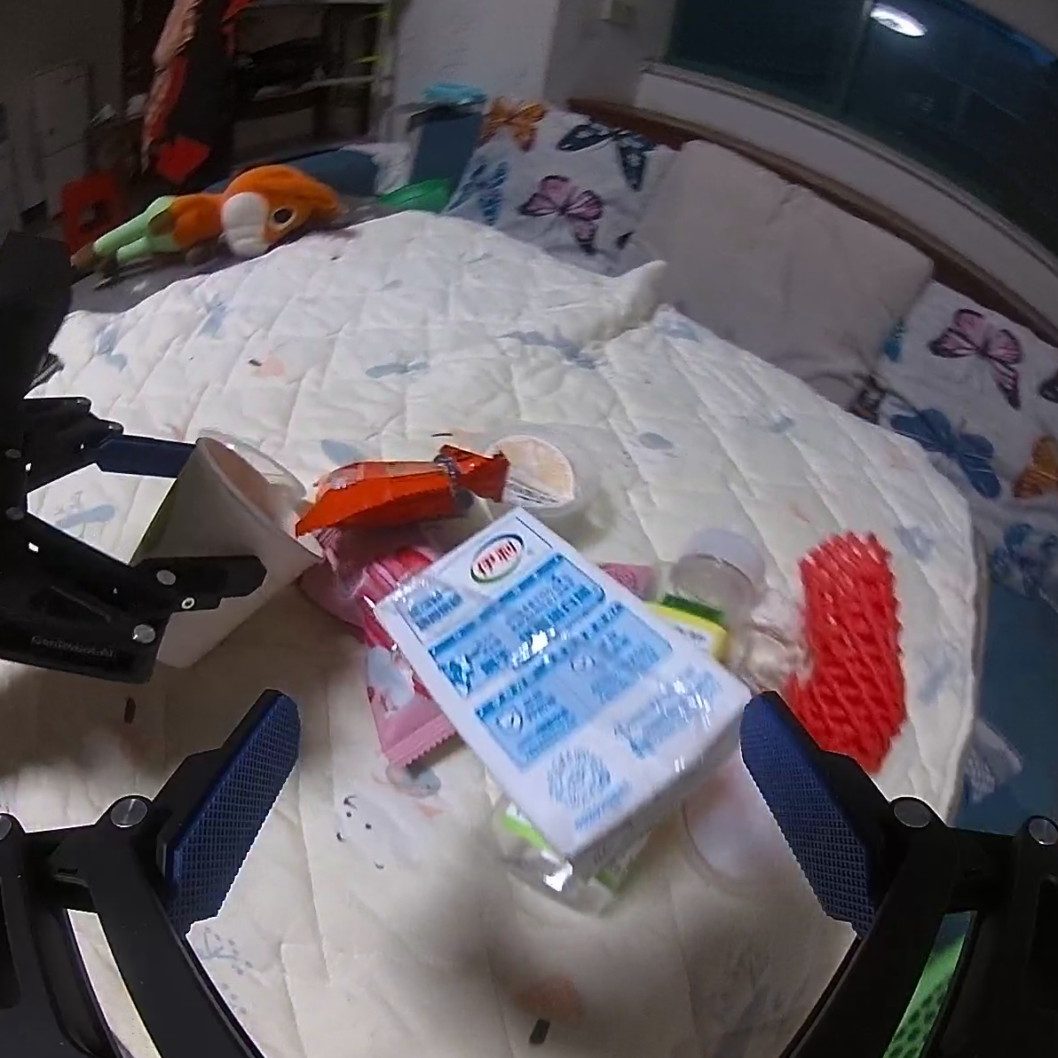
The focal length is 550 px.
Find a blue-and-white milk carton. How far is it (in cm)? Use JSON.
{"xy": [561, 671], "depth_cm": 14.4}
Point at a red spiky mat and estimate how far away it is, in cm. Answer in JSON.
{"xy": [854, 635], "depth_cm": 18.9}
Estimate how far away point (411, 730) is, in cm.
20.0
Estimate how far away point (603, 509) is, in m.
0.316
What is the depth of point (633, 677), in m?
0.137
